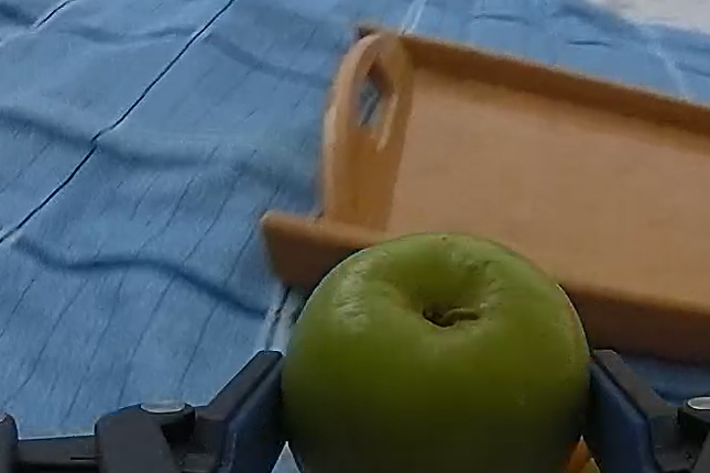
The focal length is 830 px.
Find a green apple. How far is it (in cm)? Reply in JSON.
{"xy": [435, 388], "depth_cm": 11.8}
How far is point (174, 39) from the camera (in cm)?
44.4
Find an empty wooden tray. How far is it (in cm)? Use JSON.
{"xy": [611, 190], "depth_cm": 40.6}
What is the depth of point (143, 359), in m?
0.227
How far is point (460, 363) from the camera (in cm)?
12.0
